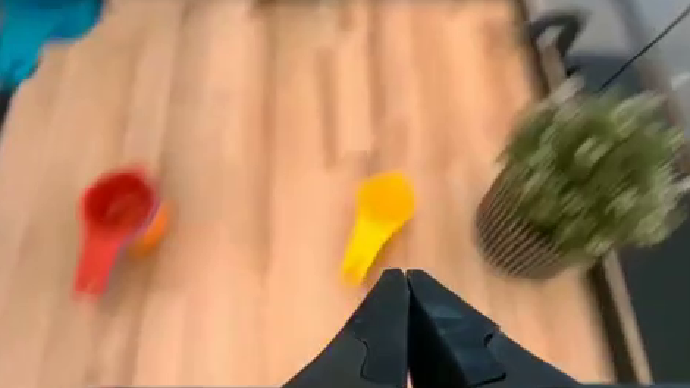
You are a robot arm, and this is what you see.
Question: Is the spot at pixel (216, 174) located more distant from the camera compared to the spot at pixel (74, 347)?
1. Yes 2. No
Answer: 1.

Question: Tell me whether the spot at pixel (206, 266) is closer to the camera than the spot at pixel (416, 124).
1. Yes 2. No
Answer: 1.

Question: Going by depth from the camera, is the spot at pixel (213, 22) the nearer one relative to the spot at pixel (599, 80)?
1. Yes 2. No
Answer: 1.

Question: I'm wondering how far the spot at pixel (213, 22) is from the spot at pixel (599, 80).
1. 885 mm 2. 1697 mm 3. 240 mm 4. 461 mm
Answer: 2.

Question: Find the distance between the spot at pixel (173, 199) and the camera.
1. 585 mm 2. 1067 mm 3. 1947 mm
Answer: 1.

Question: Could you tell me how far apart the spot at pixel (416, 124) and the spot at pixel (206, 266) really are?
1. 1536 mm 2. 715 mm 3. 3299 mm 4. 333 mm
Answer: 4.

